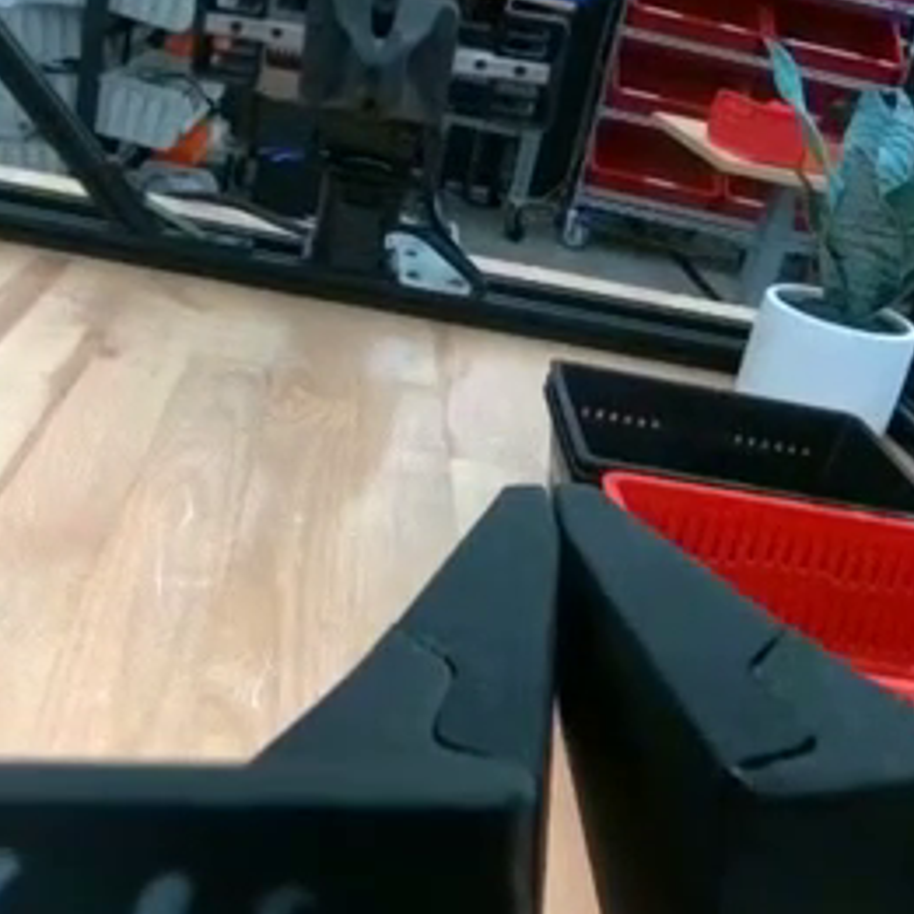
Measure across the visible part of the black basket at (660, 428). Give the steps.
Actual size ≈ 16.4 cm
Edges: (551, 418), (913, 484)
Size in the image = sqrt((913 - 551)^2 + (484 - 418)^2) = 368 px
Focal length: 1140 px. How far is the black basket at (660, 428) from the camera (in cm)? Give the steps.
Distance from the camera = focal length * actual size / size in the image = 1140 * 16.4 / 368 = 50.8 cm
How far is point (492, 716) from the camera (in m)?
0.062
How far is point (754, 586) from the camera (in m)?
0.418
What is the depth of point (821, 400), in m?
0.686
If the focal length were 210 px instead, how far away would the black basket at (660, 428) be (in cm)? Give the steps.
Distance from the camera = focal length * actual size / size in the image = 210 * 16.4 / 368 = 9.4 cm
